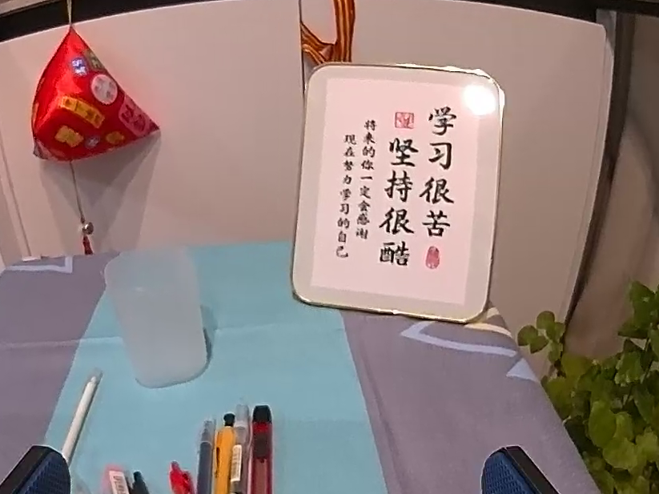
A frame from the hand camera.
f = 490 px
If the image were cropped to keep only x < width / 2, would the frosted plastic cup be cut out?
1) yes
2) no
Answer: 2
Would lifting the frosted plastic cup straight up in the picture leave it on the left side of the image?
1) no
2) yes
Answer: 2
